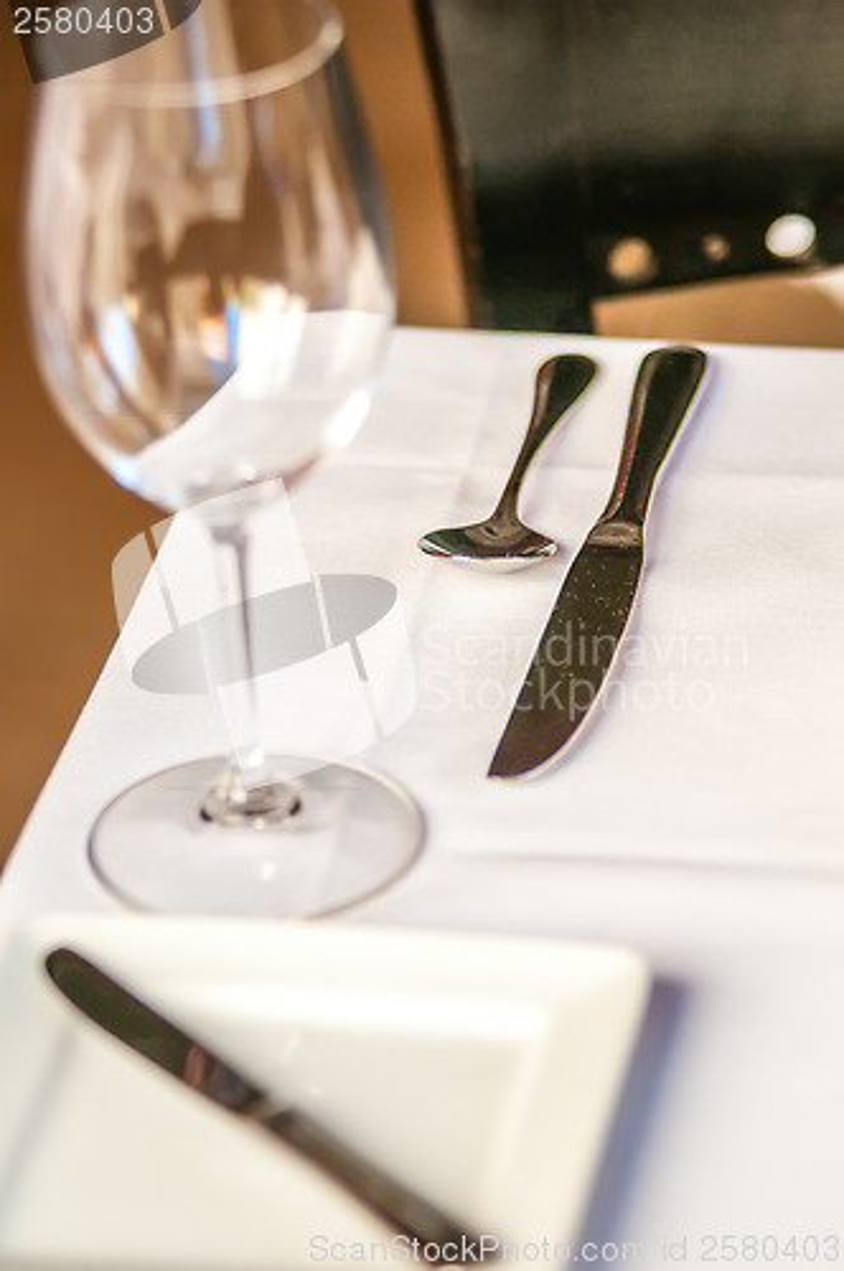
**Question:** distance from camera to the knife handle at <367, 1180> (meters)?
**Answer:** 0.504

**Question:** How far into the scene is the wine glass base at <258, 855>, counting from the camera (meters)?
**Answer:** 0.591

**Question:** If I'm looking through this camera, how far away is the butter knife at <250, 1101> (meters)?
**Answer:** 0.522

**Question:** how far between the wine glass stem at <240, 657> and the butter knife at <250, 1101>
Report lengths in meters.
**Answer:** 0.149

**Question:** how far is the spoon at <504, 519> from the wine glass base at <258, 855> in real life
Report lengths in meters.
**Answer:** 0.161

